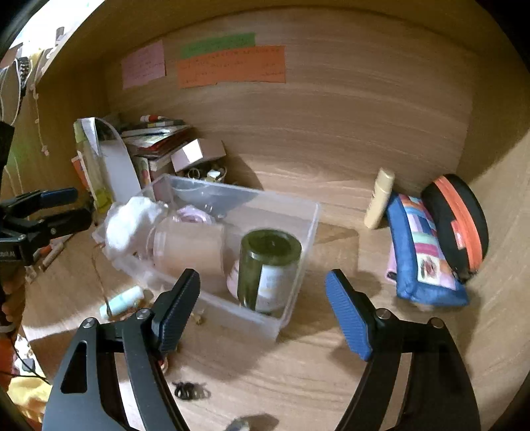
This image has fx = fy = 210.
- Width of the dark green jar at (269, 256) greater than 3 inches?
- No
- Compute the depth of the dark green jar at (269, 256) in camera coordinates. Reply in plain English.
- It's 4.9 inches away.
